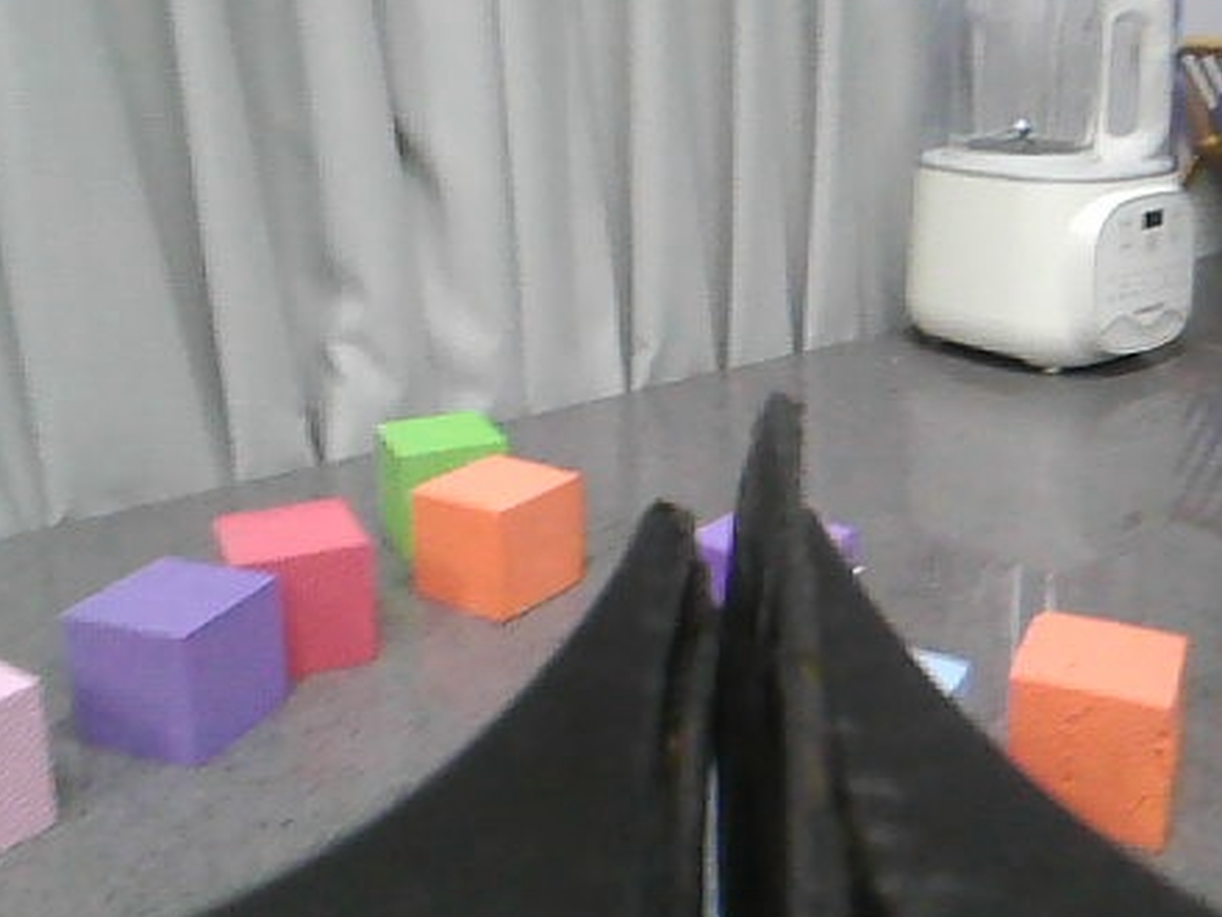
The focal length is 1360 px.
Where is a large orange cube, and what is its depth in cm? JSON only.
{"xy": [504, 521], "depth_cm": 67.0}
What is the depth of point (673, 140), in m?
1.038
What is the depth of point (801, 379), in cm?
108.9
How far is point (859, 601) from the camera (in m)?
0.102
